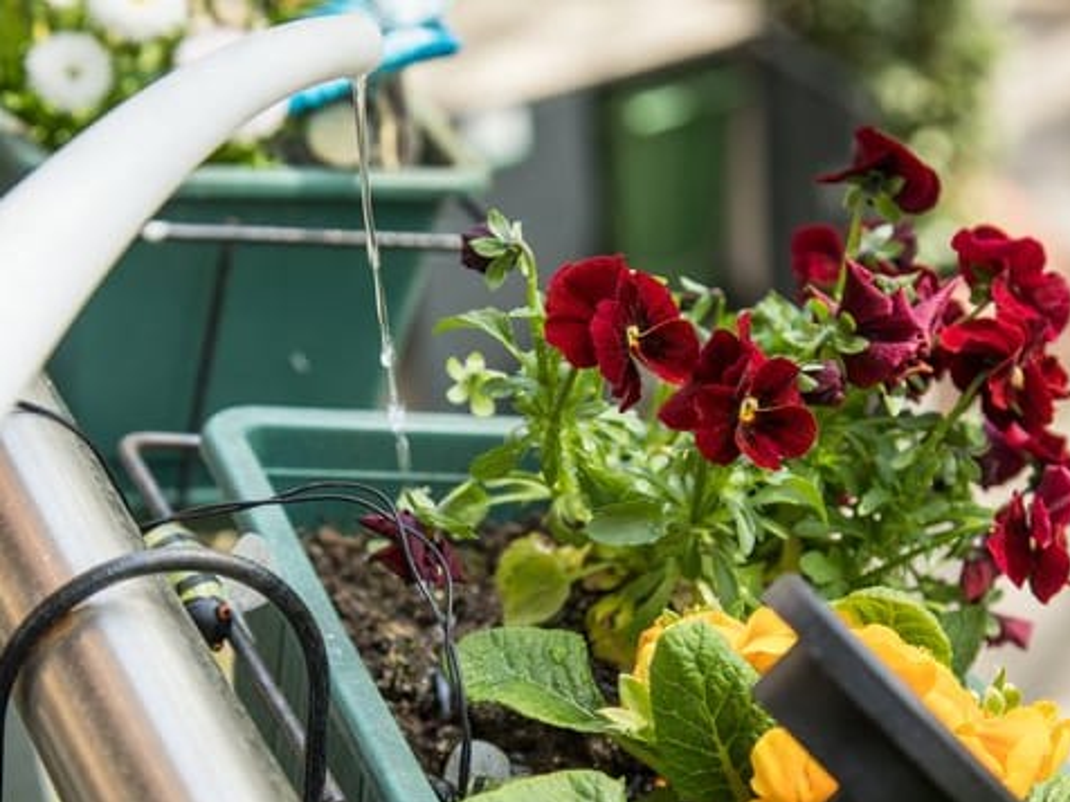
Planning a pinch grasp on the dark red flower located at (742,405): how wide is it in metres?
Just about 0.05 meters.

